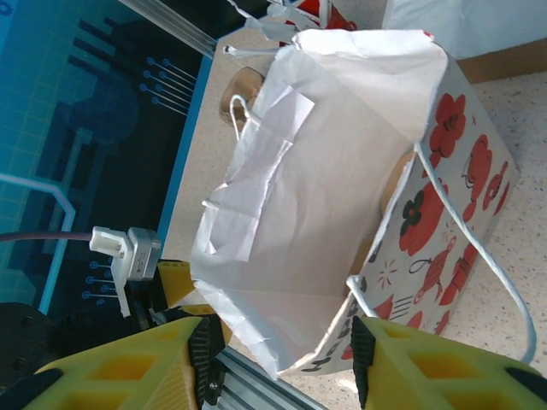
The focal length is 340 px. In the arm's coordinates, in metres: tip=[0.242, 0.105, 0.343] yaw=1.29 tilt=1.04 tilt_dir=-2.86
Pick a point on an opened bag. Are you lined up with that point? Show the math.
Opened bag: pixel (325, 171)
Where the gripper would land, going straight down: (512, 330)
Gap right in the picture ≈ -0.103 m
Gap up in the picture ≈ 0.155 m
Picture right, in the arm's axes = (cos(yaw), sin(yaw)) = (cos(1.29), sin(1.29)) = (0.277, 0.961)
Picture up, in the arm's axes = (-sin(yaw), cos(yaw)) = (-0.961, 0.277)
Move = gap right · picture right + gap up · picture up = -0.103 · (0.277, 0.961) + 0.155 · (-0.961, 0.277) = (-0.177, -0.056) m
Goal = tip + move = (0.242, 0.105) + (-0.177, -0.056) = (0.065, 0.049) m
Distance to move = √((-0.177)² + (-0.056)²) = 0.186 m
Lined up (within 0.02 m)? 0.186 ≥ 0.02, so no
